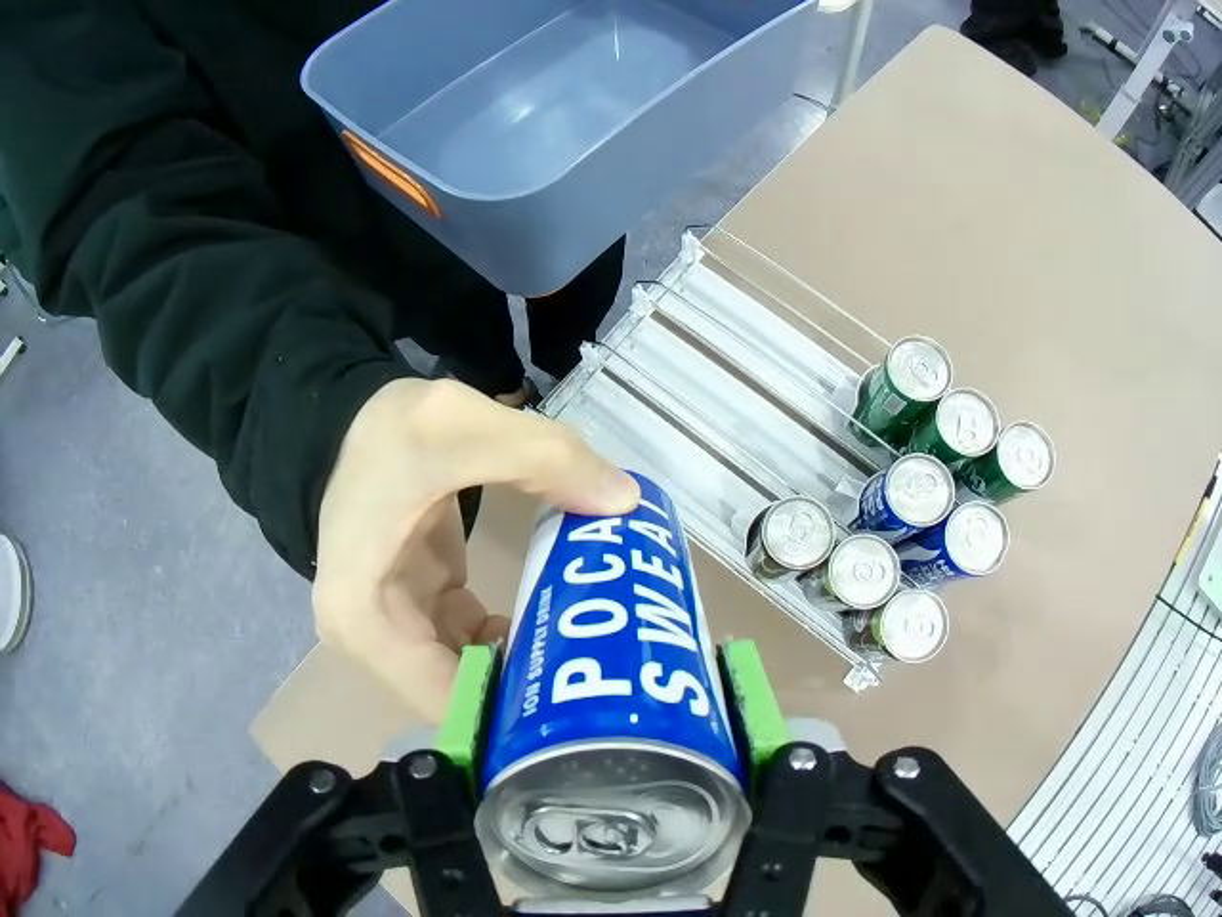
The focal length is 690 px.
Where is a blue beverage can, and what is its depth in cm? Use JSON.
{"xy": [613, 774], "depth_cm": 10.2}
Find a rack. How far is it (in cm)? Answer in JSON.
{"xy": [718, 390], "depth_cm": 61.7}
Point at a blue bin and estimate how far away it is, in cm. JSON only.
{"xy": [524, 125], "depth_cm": 41.4}
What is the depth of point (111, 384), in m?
1.742
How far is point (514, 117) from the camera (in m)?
0.417
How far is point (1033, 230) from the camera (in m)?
0.634
